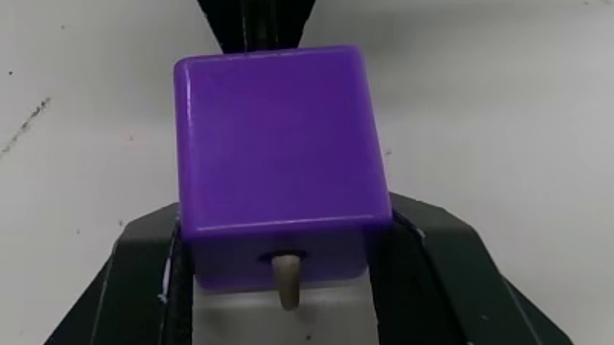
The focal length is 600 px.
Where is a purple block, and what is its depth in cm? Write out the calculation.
Position in the image: (278, 146)
Endpoints: (180, 176), (380, 160)
Apparent size = sqrt((380 - 180)^2 + (176 - 160)^2) = 201 px
True size: about 2.7 cm
Depth = focal length * true size / apparent size = 600 * 2.7 / 201 = 8.1 cm
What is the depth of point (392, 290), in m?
0.083
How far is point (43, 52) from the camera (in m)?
0.124
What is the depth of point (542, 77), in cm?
12.4
